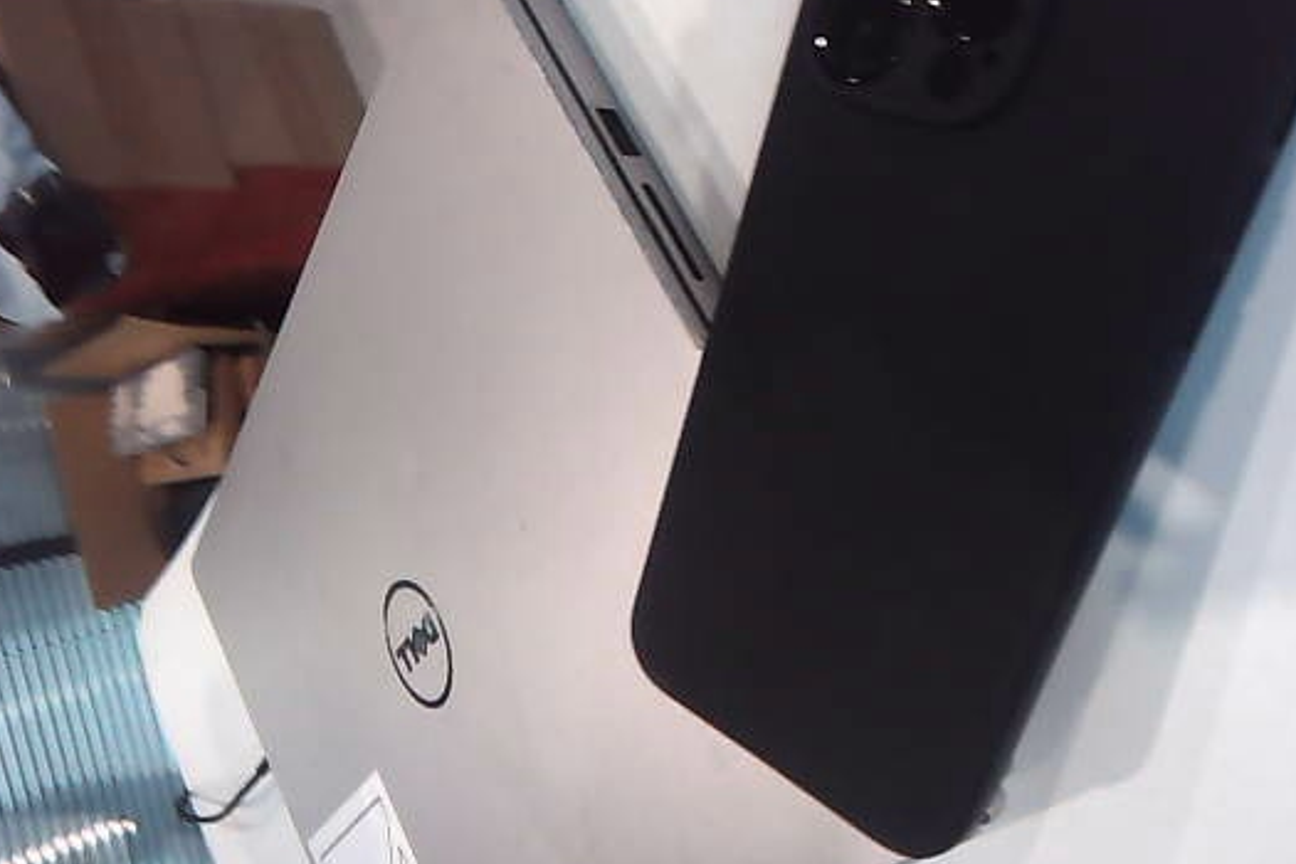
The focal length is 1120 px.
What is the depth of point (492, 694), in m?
0.32
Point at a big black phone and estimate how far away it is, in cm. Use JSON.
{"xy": [1028, 134], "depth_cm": 17.0}
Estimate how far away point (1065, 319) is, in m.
0.17
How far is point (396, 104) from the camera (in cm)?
28.8
